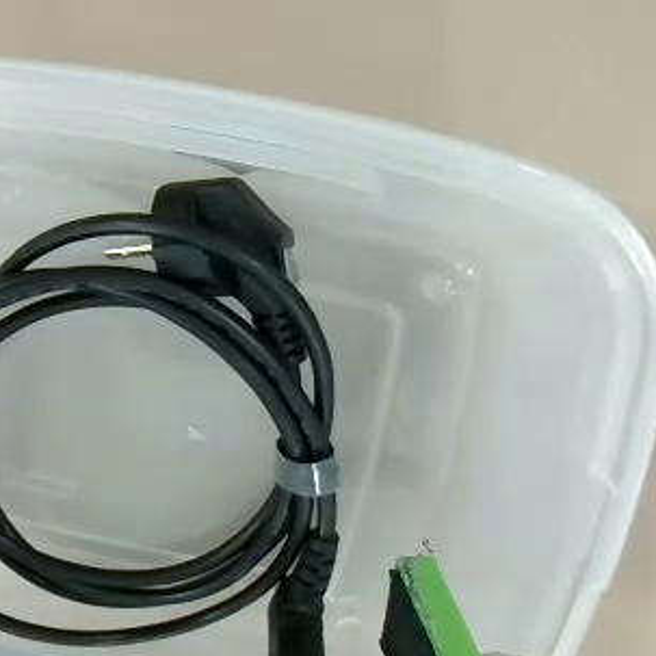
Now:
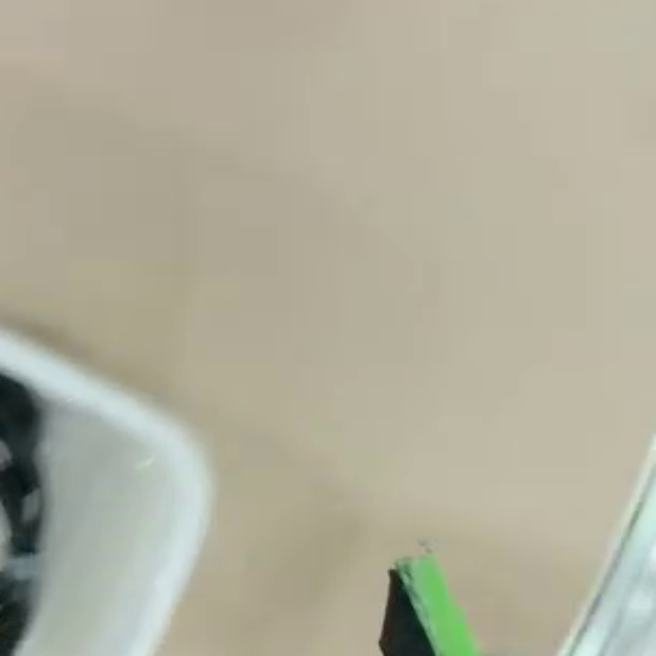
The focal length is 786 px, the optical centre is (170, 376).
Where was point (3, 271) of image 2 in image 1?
[166, 45]
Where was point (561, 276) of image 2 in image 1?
out of view
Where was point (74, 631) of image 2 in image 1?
[391, 544]
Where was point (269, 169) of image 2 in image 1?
out of view
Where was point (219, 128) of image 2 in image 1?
out of view
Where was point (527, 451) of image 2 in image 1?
out of view
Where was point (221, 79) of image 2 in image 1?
out of view
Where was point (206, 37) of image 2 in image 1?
out of view
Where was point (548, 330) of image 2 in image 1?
out of view
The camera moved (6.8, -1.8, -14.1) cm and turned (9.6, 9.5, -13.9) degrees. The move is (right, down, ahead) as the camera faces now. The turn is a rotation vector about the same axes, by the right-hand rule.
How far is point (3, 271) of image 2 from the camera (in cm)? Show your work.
In image 1: (166, 45)
Lens distortion: too large to triangulate
Depth by eye: about 41.5 cm
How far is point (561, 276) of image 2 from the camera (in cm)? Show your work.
In image 1: out of view, so can't triangulate
Depth by eye: about 40.2 cm
